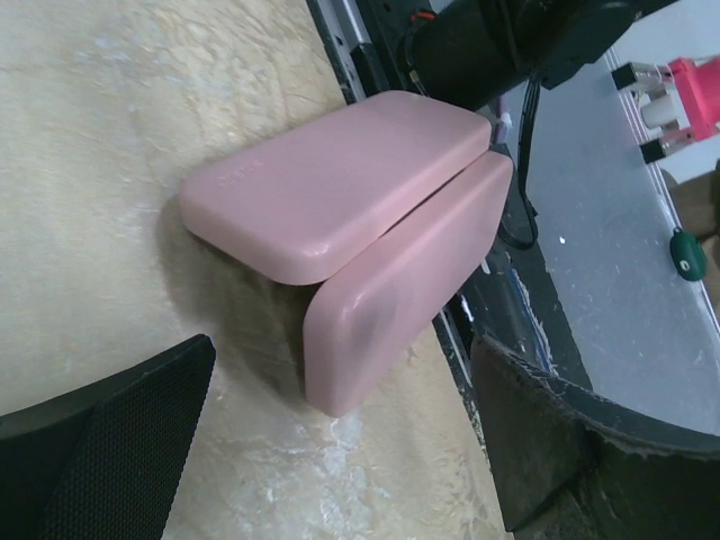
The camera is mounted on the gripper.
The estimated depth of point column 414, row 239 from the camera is 0.170 metres.
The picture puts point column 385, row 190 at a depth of 0.166 metres.
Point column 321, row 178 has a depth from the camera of 0.167 metres.
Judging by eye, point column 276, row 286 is 0.189 metres from the camera.
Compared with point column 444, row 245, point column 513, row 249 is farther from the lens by 0.121 metres.
